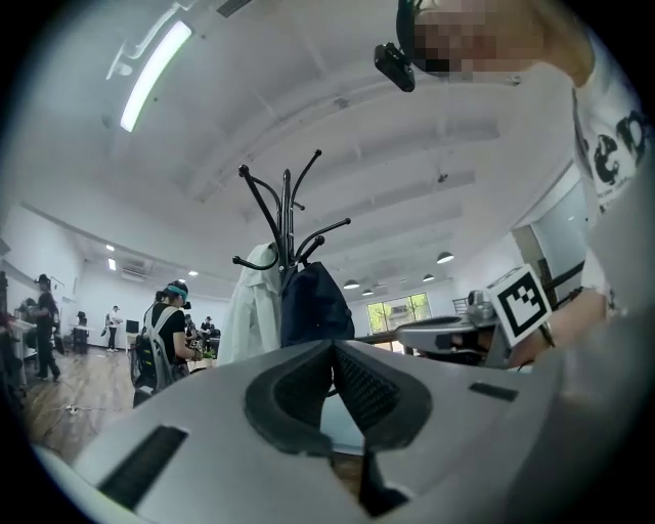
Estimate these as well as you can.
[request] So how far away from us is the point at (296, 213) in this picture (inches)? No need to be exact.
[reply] 140
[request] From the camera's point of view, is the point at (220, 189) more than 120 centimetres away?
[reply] yes
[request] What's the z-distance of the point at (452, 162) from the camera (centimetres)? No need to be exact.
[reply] 234
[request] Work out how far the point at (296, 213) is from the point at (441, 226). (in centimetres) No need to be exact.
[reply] 476
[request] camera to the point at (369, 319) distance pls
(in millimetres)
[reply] 6274
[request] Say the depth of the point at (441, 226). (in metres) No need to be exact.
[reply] 4.58
